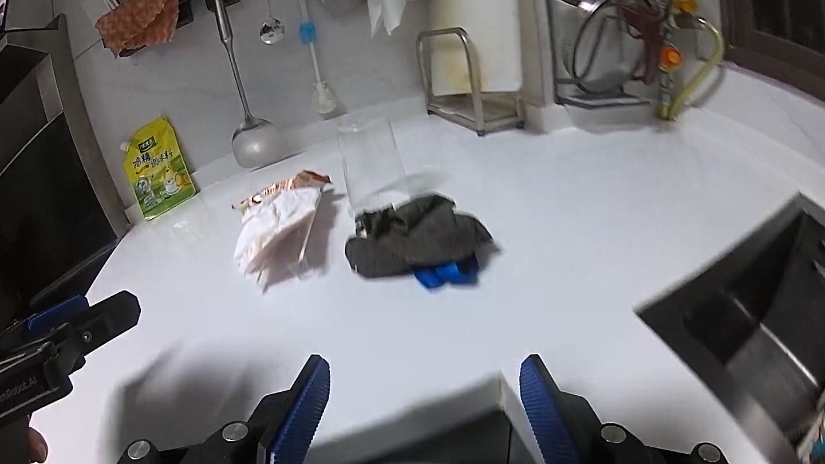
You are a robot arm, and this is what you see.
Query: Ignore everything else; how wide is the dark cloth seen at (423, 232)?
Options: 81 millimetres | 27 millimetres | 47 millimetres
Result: 47 millimetres
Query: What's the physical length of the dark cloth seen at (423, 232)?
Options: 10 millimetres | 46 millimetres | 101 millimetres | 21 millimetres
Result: 101 millimetres
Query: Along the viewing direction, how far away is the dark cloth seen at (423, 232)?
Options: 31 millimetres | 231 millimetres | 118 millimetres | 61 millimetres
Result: 231 millimetres
